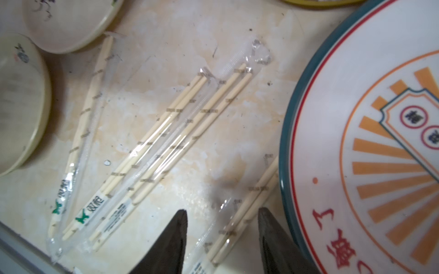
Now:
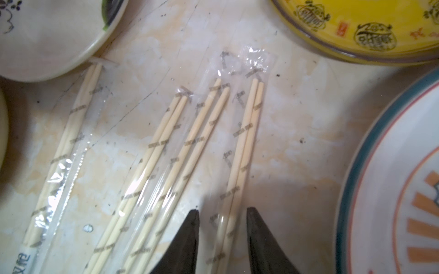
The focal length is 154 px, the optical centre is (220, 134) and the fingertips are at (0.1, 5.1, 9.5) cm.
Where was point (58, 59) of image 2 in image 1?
[80, 34]
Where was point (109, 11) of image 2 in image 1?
out of view
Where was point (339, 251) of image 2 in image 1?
[281, 164]
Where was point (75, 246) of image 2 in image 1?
[99, 176]
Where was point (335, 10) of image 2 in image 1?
out of view
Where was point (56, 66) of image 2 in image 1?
[79, 39]
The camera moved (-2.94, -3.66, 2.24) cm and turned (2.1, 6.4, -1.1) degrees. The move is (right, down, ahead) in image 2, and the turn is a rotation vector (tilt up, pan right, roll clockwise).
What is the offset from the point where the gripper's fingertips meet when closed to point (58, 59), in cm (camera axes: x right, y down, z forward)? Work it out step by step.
Same point in image 1: (80, 34)
Lens distortion: small, but non-square pixels can throw off triangulation
Depth by eye ≈ 13.0 cm
Right of the camera ≈ -13.8 cm
Down from the camera ≈ -6.0 cm
From the fingertips = (right, down, depth) - fingertips = (-13.8, -6.0, 13.0) - (0.1, 5.1, 9.5) = (-13.9, -11.1, 3.5) cm
Is that point where the fingertips would close? no
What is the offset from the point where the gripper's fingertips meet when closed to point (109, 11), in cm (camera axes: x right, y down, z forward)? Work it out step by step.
Same point in image 1: out of view, so can't triangulate
Depth by eye ≈ 12.1 cm
Right of the camera ≈ -8.9 cm
Down from the camera ≈ -9.1 cm
From the fingertips = (right, down, depth) - fingertips = (-8.9, -9.1, 12.1) - (0.1, 5.1, 9.5) = (-9.0, -14.2, 2.6) cm
Is that point where the fingertips would close? no
